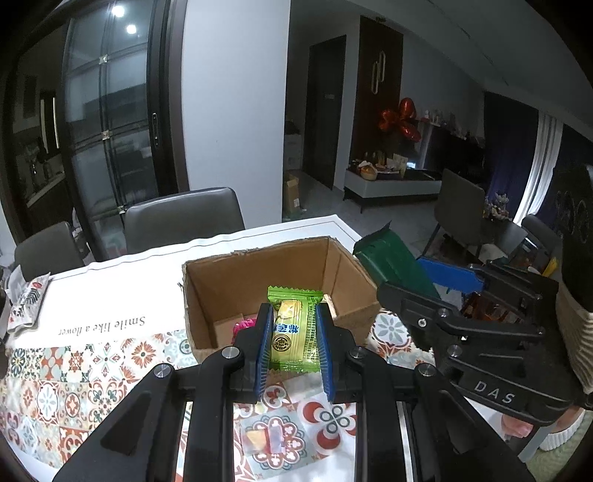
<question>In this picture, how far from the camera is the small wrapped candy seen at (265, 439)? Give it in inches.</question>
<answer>8.9 inches</answer>
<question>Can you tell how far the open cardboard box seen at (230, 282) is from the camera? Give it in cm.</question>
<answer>34.0 centimeters</answer>
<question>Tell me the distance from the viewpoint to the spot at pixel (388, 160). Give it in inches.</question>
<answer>95.3 inches</answer>
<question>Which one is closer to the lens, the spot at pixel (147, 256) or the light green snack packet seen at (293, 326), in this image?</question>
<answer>the light green snack packet seen at (293, 326)</answer>
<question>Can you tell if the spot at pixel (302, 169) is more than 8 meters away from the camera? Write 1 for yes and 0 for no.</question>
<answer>0</answer>
